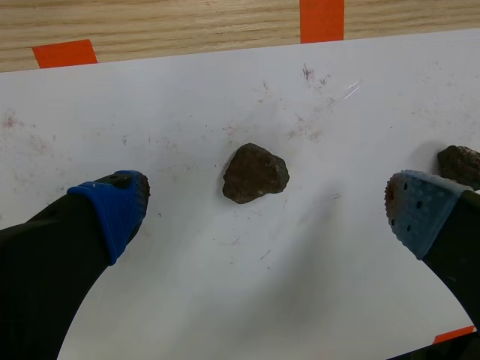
Operator: Tell me the width of the small dark brown rock in the real world. I need it in m. No need to be exact.
Robot: approximately 0.03 meters
Operator: Which is closer: the small dark brown rock, the white paper sheet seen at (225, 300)?
Robot: the small dark brown rock
